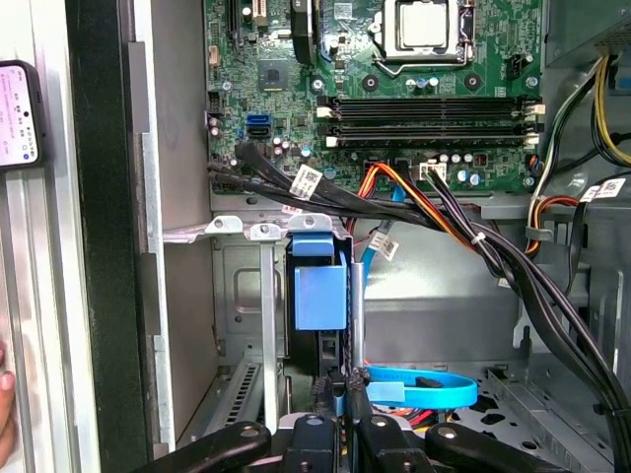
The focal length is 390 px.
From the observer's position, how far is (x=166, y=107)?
20.5 centimetres

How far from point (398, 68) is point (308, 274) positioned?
19.8 cm

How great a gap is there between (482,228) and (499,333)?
12.1 cm

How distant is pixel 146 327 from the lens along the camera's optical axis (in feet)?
0.485

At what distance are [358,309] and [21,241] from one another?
300 millimetres

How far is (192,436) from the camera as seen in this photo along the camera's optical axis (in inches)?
8.48

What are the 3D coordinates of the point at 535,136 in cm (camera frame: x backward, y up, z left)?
(-26.9, 7.3, -15.4)

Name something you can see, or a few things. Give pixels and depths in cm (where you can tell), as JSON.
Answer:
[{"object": "drive cage", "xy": [238, 325], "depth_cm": 31.7}, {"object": "latch", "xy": [321, 286], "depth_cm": 15.8}, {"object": "flat cable", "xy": [454, 396]}, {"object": "board", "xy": [415, 89], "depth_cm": 28.4}]

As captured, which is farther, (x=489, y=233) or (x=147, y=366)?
(x=489, y=233)

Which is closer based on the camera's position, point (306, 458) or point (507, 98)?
point (306, 458)

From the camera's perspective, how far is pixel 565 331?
198mm

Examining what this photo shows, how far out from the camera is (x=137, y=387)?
0.145 meters

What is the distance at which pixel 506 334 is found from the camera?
322 millimetres

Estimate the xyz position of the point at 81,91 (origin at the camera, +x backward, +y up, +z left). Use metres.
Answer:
(-0.134, 0.052, 0.080)

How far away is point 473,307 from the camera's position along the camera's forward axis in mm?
320

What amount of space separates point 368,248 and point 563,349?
0.122 metres

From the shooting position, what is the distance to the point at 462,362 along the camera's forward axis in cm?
32.5

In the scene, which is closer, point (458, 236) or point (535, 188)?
point (458, 236)
